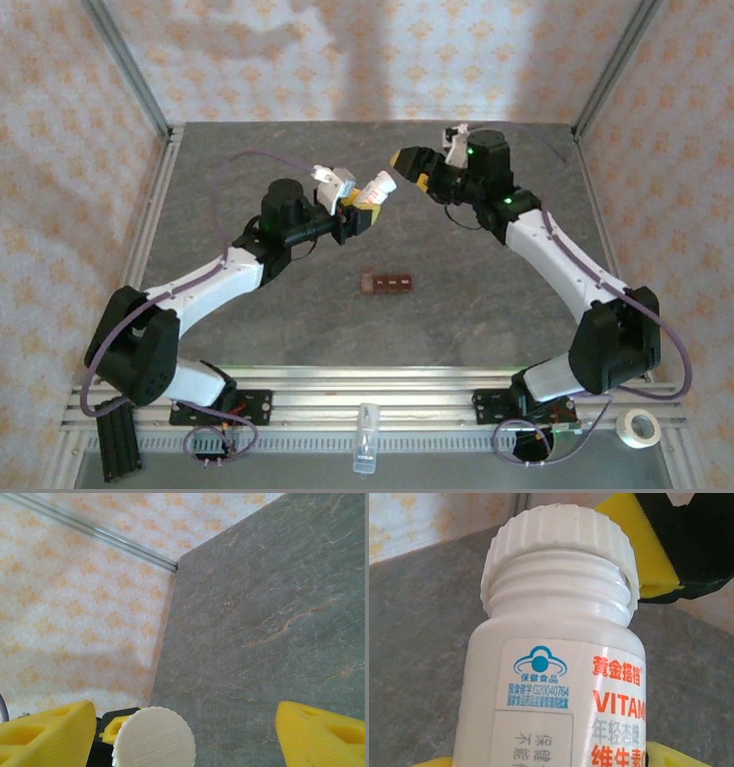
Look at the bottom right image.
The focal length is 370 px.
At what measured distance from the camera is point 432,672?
0.414 meters

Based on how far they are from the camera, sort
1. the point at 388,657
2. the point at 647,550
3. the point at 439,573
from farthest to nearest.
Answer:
the point at 439,573 > the point at 388,657 > the point at 647,550

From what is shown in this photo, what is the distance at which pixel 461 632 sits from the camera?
1.573ft

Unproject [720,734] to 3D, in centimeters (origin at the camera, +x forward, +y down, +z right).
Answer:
(43.2, 12.4, 20.0)

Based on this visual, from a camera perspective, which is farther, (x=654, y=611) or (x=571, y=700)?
(x=654, y=611)

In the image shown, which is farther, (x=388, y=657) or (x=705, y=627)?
(x=705, y=627)

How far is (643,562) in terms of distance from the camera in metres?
0.167

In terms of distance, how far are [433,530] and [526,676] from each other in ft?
2.091

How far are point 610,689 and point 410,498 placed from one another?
1.950 feet

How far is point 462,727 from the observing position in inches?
2.86

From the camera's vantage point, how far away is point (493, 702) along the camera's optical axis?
0.224ft

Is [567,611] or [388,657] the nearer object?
[567,611]

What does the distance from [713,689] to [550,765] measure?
1.599ft

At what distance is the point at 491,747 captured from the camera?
0.216 ft

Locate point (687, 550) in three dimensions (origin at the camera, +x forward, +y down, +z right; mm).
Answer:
(172, -37, 63)

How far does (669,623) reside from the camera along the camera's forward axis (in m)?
0.604

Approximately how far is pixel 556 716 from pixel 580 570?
31mm

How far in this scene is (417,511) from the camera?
593mm

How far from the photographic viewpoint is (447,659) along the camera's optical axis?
0.435m

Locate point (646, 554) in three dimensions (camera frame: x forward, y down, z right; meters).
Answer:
(0.168, -0.035, 0.043)

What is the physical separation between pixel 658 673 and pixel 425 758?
31.6cm

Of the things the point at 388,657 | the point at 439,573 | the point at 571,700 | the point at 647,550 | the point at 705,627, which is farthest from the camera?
the point at 705,627

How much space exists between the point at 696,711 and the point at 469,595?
13.92 inches
